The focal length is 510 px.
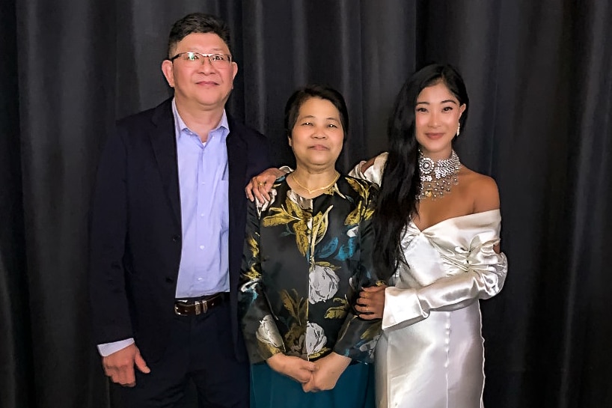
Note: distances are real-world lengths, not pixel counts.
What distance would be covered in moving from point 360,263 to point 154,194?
0.60m

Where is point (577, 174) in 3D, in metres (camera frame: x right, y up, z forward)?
(0.98, 0.11, 1.84)

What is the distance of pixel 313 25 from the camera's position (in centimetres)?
187

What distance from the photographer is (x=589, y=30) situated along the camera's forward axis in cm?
177

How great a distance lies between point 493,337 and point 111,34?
1.86 meters

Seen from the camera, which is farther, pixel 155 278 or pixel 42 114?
pixel 42 114

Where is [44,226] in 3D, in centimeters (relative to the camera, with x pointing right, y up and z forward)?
(-98, -8, 189)

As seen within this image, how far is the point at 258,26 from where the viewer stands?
1.76 m

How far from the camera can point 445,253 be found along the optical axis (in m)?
1.39

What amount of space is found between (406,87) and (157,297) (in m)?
0.93

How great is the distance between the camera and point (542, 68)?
1927mm

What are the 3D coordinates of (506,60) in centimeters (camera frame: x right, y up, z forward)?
(76, 55, 193)

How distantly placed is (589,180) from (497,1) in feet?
2.42

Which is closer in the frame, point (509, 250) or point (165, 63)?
point (165, 63)

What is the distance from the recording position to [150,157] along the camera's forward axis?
4.58 ft

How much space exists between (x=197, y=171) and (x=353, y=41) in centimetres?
79

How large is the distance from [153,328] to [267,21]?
1127 mm

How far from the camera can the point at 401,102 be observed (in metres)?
1.46

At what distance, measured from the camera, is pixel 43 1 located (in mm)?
1790

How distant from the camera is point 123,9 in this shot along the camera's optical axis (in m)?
1.76
